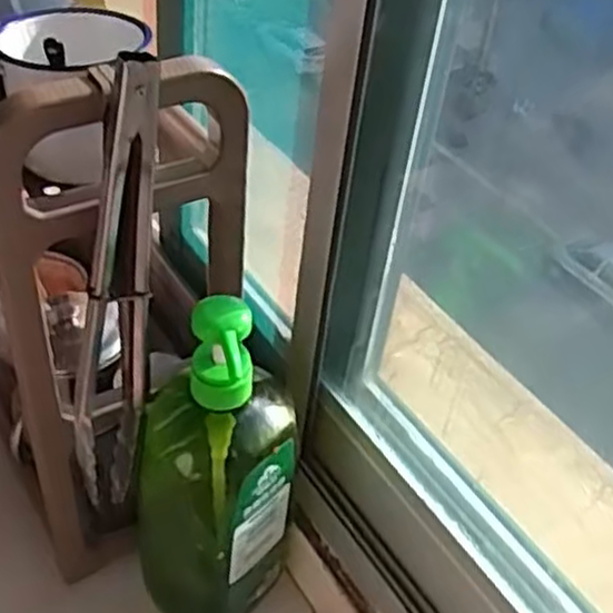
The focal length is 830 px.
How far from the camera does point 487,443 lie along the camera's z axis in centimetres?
69.7

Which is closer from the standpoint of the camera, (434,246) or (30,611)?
(434,246)

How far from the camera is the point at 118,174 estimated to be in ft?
1.327

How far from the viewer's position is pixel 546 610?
1.516 ft

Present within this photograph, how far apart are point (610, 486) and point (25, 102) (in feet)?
1.746

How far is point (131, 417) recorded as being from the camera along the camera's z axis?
490 mm

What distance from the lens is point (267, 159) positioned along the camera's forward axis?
33.65 inches

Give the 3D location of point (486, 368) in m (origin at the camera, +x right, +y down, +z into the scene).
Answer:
(0.165, 0.057, 0.756)

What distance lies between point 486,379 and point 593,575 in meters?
0.189

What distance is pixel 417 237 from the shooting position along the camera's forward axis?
526 mm

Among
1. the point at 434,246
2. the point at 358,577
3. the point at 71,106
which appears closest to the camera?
the point at 71,106

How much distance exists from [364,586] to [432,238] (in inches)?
9.70

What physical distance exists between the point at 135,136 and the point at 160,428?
8.69 inches

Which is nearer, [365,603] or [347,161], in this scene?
[347,161]

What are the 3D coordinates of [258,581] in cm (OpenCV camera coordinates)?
(-3.5, 19.9, 60.6)

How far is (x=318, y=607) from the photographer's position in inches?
24.04

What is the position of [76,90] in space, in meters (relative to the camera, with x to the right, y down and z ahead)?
(-0.112, -0.105, 0.401)

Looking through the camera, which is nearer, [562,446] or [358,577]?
[358,577]

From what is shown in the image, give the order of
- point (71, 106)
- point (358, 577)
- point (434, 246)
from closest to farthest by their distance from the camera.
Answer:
point (71, 106), point (434, 246), point (358, 577)

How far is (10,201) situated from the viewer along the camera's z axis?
0.416 m

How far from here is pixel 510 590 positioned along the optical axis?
0.479 m

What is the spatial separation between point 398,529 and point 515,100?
11.22 inches

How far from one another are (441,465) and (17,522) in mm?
361
